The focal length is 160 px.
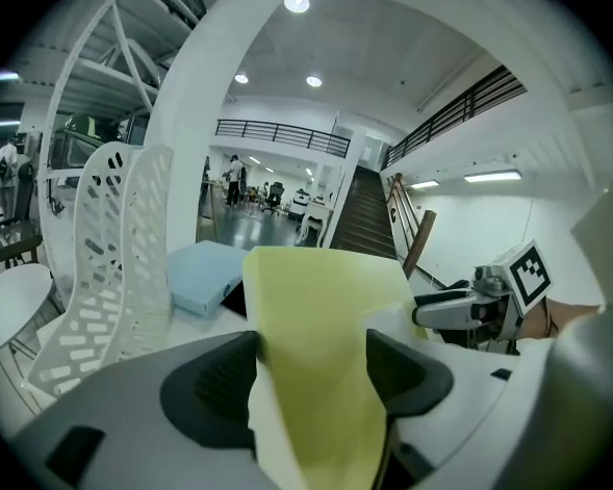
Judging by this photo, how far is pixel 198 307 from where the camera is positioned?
264mm

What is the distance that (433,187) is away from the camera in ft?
13.082

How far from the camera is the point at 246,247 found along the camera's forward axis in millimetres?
2155

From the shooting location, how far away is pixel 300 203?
547.6cm

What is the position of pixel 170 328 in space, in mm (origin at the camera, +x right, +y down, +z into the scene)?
(-264, 156, 225)

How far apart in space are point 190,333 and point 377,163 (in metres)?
7.122

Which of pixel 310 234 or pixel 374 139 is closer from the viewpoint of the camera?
pixel 310 234

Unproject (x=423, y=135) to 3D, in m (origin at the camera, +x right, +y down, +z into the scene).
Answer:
(2.858, -2.767, 2.944)

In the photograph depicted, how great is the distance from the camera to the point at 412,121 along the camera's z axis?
4553 mm

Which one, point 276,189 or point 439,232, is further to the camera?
point 276,189

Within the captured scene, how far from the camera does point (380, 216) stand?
3.664 meters

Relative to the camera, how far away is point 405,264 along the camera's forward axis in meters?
2.502

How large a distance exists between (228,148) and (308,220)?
606.4 cm

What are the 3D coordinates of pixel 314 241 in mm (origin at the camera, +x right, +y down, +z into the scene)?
(168, -64, 3166)

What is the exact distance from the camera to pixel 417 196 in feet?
15.654

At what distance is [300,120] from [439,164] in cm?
533.6

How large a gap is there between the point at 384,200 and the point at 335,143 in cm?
322.5

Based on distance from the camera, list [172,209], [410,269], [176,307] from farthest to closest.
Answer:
[410,269] > [172,209] > [176,307]

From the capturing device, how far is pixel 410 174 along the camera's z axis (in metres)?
3.891

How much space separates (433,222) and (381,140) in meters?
5.070

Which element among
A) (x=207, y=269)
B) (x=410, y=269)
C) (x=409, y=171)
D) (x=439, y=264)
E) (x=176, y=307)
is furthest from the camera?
(x=409, y=171)

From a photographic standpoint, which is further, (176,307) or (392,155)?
(392,155)

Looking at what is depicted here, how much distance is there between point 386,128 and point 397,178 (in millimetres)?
3124
